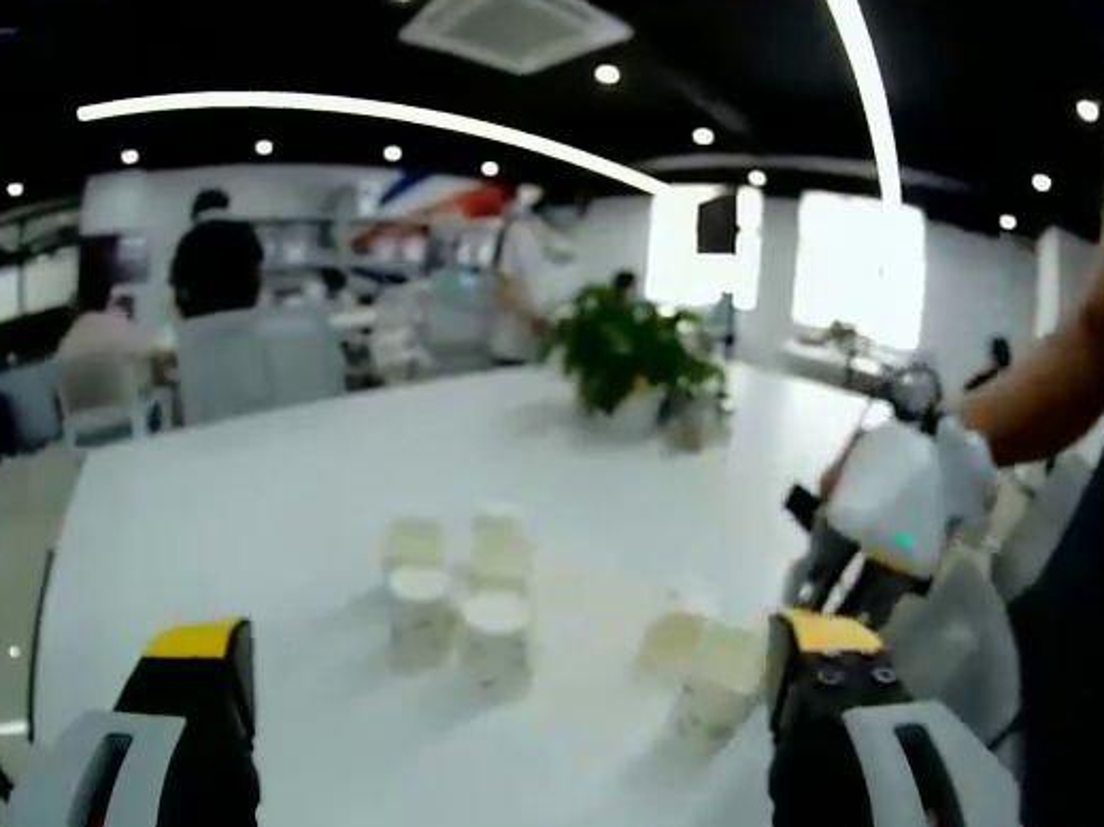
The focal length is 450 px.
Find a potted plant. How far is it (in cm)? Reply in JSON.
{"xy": [634, 362], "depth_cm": 83.6}
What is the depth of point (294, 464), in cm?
75.3
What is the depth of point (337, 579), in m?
0.472
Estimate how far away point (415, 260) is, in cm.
528.2
